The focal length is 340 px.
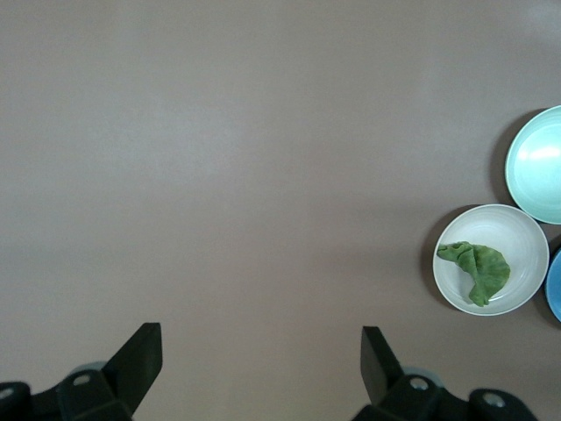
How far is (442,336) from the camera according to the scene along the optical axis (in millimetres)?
625

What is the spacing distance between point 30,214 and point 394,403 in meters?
0.72

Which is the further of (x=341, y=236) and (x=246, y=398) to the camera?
(x=246, y=398)

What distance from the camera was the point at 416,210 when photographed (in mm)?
597

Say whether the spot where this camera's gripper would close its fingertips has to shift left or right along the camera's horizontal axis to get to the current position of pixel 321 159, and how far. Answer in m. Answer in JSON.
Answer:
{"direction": "right", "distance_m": 0.076}

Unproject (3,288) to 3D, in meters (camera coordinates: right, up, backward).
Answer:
(-0.523, -0.138, -0.631)

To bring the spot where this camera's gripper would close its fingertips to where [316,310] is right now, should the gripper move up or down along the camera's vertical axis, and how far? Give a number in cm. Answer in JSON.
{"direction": "down", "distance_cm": 11.4}

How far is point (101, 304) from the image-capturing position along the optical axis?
632 millimetres

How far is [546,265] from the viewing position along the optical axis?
57.9 cm

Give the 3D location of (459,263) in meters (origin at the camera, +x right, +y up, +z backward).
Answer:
(0.306, -0.086, -0.586)

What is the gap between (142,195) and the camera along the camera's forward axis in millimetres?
604

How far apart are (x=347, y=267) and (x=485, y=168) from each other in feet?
0.96

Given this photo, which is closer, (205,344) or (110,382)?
(110,382)

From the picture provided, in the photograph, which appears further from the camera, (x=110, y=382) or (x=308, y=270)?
(x=308, y=270)

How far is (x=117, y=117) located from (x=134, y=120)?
31 mm

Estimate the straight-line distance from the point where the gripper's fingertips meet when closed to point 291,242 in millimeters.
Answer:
446

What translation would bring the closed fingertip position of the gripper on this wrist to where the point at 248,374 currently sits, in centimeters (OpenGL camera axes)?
(-5.6, -24.1, -47.9)

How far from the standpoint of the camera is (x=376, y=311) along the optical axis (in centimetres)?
62.2

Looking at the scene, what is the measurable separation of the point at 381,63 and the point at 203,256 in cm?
45.4

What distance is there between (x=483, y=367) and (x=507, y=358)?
0.05 metres

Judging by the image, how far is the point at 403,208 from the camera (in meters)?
0.60

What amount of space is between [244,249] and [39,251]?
1.252 feet

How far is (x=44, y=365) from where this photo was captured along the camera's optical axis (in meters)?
0.65

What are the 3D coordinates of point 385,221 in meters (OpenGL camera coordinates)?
(0.180, -0.013, -0.601)

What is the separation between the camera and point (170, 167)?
59.6cm
